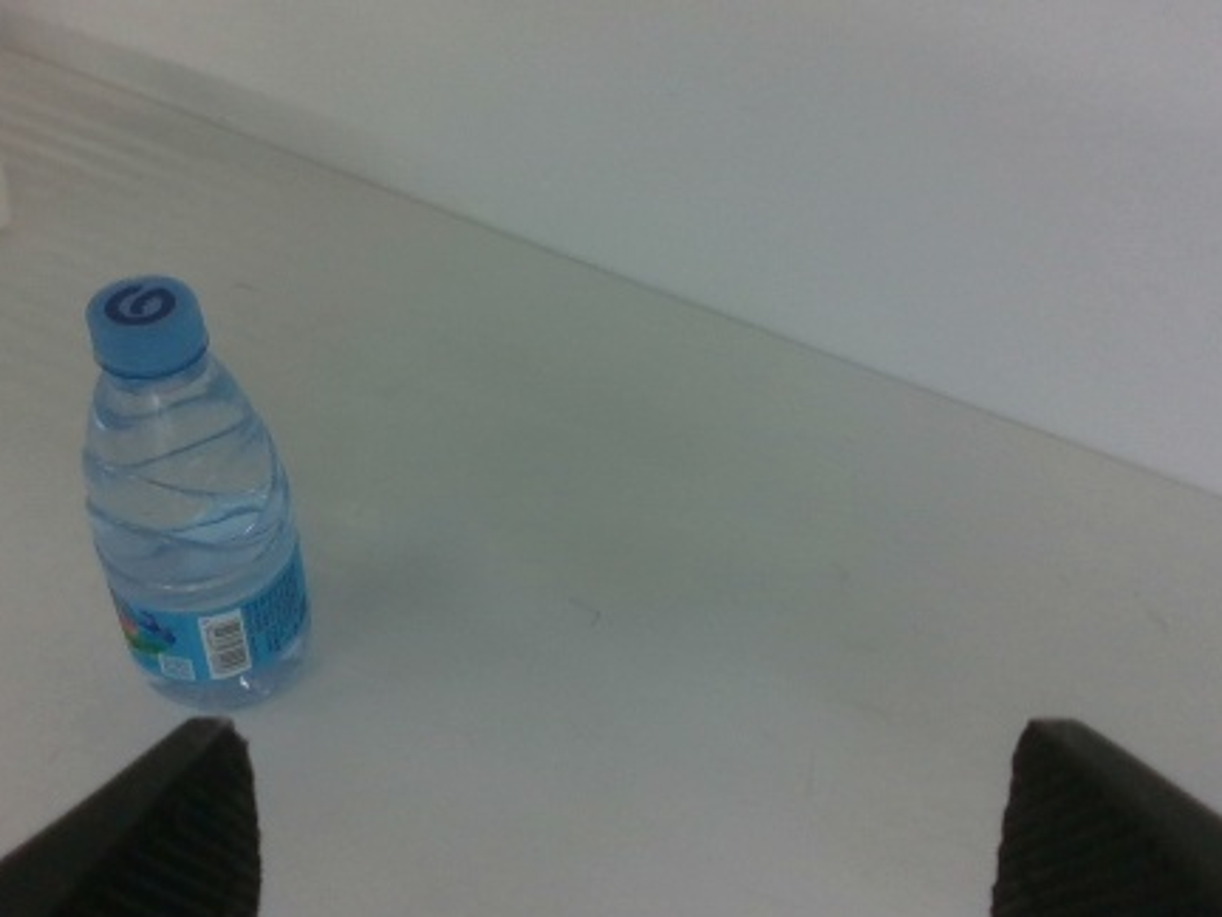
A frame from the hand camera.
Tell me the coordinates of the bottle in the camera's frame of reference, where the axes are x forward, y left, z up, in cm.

39.6, 11.6, -1.3

